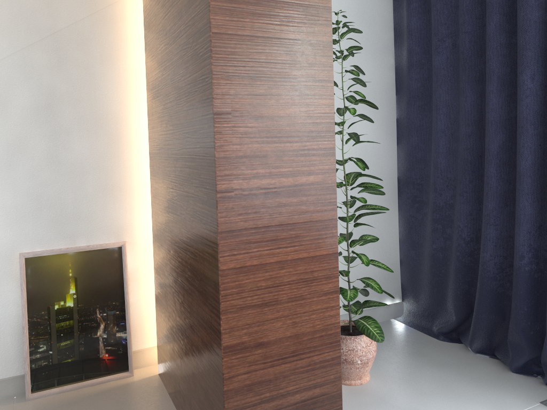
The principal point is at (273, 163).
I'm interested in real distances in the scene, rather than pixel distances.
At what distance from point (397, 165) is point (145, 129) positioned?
5.39 feet

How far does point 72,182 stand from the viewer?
2389mm

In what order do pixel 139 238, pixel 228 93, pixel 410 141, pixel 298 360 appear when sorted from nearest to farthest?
pixel 228 93 < pixel 298 360 < pixel 139 238 < pixel 410 141

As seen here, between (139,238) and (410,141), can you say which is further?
(410,141)

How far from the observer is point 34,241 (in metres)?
2.32

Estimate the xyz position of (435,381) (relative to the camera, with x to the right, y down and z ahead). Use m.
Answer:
(0.79, 1.07, 2.30)

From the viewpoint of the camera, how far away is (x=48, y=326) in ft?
7.60

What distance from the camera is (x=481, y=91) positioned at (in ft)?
8.40

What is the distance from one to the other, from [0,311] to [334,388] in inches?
64.2

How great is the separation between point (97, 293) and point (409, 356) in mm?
1704

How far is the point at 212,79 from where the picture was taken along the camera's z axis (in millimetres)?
1487

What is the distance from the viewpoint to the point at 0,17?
88.0 inches

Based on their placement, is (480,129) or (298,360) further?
(480,129)

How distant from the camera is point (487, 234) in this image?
97.1 inches

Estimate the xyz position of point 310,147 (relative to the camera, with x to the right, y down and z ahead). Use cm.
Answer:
(13, -5, 165)

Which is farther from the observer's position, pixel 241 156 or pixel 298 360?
pixel 298 360

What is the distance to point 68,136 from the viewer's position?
7.79 feet

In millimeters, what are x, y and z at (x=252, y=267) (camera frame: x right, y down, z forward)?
(-68, 345, 1561)

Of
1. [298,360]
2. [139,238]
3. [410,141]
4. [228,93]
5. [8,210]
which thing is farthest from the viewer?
[410,141]

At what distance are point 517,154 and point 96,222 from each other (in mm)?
2137

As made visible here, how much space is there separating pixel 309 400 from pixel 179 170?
0.98 metres

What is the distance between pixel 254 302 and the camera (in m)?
1.57

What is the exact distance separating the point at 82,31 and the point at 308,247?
1.63 meters
